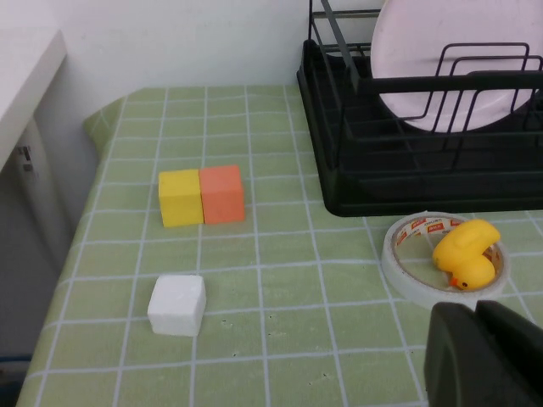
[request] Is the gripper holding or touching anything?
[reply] No, the dark gripper at the lower right doesn't appear to be holding or touching anything.
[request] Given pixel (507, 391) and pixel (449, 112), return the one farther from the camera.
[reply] pixel (449, 112)
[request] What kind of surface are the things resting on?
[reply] A green tiled countertop
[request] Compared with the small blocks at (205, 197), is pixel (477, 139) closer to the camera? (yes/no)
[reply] no
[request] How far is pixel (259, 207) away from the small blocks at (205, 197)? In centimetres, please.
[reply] 5.8 centimeters
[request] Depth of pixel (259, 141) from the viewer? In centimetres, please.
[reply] 56.9 centimeters
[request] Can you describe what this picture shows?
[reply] A tiled counter holds yellow, orange and white blocks, a roll of tape with a yellow rubber duck lying in it, and a black dish rack with a pale plate, with part of a dark gripper at the lower right.
